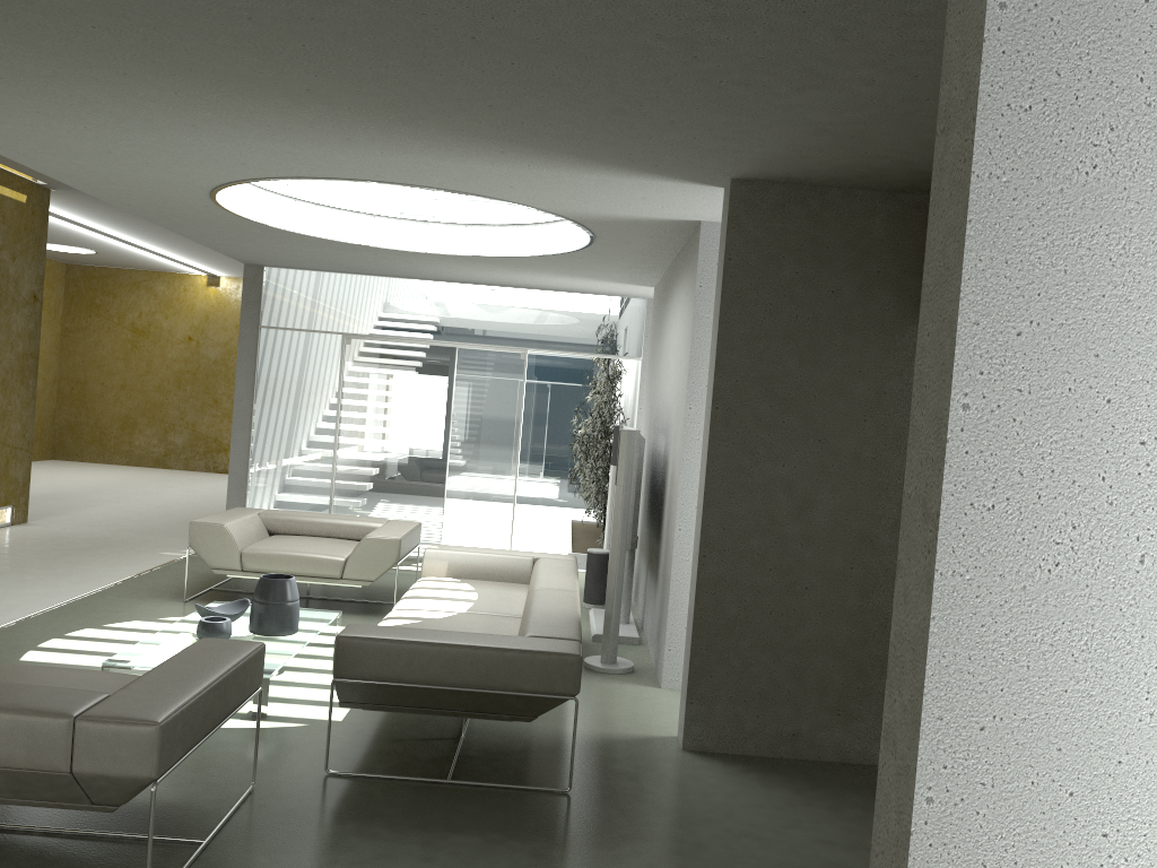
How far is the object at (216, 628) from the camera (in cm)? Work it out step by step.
Endpoints: (197, 627), (231, 627)
Real span ≈ 18.3 cm
Apparent span = 231 − 197 = 34 px
Focal length ≈ 1000 px
Distance = focal length × real span / apparent span = 1000 × 18.3 / 34 = 538.2 cm
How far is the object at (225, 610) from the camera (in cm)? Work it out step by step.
Endpoints: (196, 610), (250, 605)
Real span ≈ 30.6 cm
Apparent span = √((250 − 196)² + (610 − 605)²) = 54 px
Distance = focal length × real span / apparent span = 1000 × 30.6 / 54 = 566.7 cm
